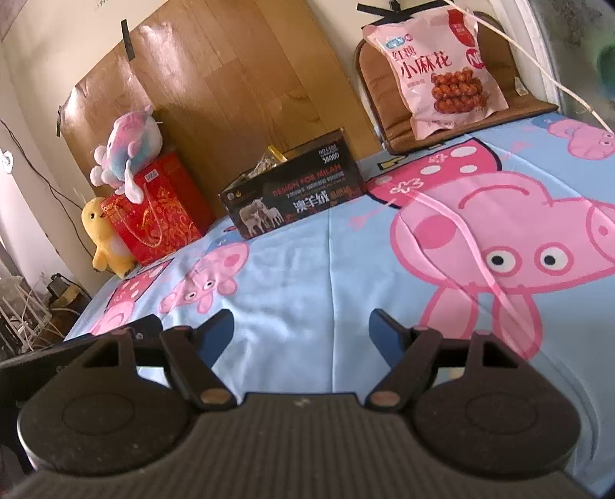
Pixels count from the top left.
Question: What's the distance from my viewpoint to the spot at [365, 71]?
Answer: about 479 mm

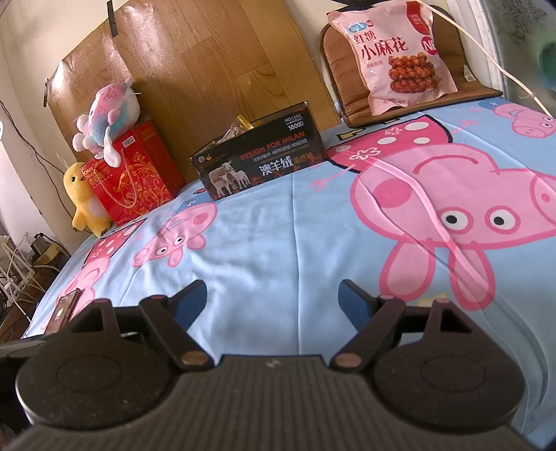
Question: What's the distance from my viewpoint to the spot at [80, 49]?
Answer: about 451 mm

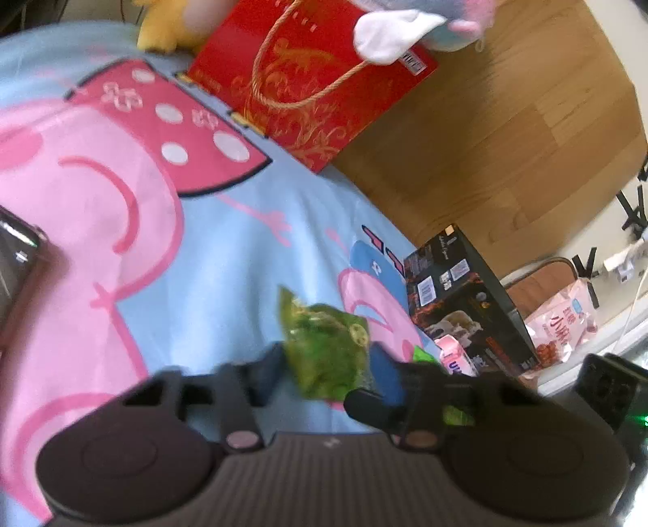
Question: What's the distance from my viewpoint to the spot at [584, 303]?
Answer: about 440 mm

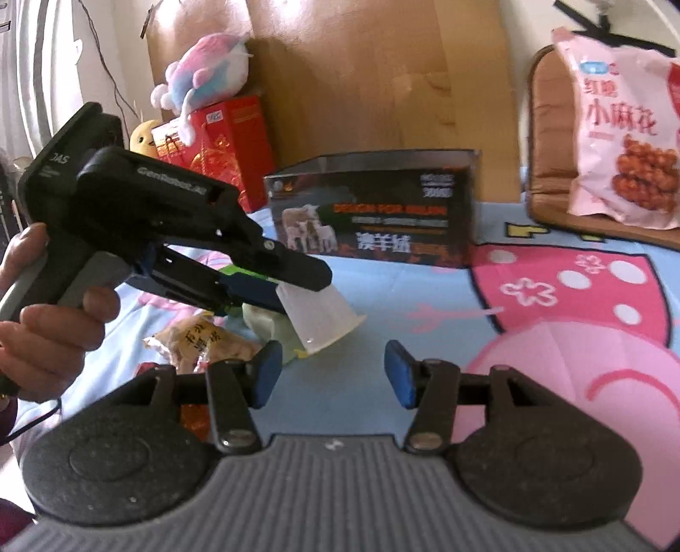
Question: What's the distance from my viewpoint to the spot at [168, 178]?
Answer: about 119 mm

